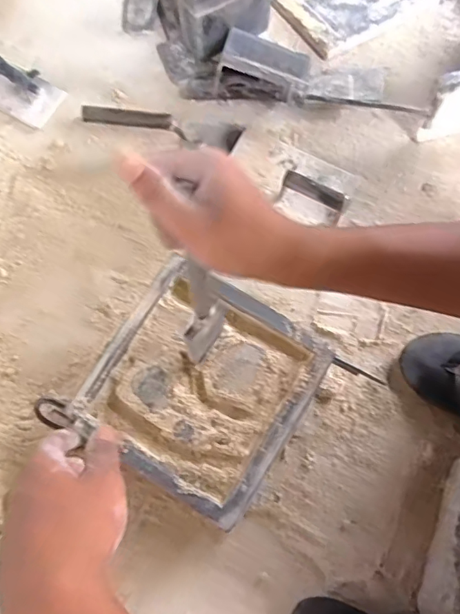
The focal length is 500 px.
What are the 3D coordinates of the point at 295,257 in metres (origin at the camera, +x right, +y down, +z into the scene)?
(0.043, -0.031, 0.334)

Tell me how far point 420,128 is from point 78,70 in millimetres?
583

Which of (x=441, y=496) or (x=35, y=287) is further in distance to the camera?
(x=35, y=287)

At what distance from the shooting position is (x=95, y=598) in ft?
0.743

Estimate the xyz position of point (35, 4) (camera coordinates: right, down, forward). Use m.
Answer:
(-0.351, -0.543, 0.973)

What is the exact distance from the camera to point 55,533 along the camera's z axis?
0.820ft

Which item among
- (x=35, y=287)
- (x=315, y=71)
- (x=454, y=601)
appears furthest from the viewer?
(x=315, y=71)

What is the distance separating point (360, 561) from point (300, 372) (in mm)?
266

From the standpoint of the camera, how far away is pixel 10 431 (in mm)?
677

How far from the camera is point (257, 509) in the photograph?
647 mm

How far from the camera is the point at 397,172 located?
814 mm

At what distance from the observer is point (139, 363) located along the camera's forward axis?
61.1 centimetres

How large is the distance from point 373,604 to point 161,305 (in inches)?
17.94

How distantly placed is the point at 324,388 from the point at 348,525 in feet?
0.595

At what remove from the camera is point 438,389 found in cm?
65.1

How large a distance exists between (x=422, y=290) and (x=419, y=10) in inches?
30.92

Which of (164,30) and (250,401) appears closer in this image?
(250,401)

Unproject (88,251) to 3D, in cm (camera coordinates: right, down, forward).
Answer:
(-22.3, -8.5, 81.5)

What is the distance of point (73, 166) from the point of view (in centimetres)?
85.3

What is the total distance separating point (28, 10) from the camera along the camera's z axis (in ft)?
3.175

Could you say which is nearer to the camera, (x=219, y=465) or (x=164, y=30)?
(x=219, y=465)

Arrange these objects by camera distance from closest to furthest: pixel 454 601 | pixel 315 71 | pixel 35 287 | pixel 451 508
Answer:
pixel 454 601 < pixel 451 508 < pixel 35 287 < pixel 315 71

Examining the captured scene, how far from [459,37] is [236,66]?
41.1 cm
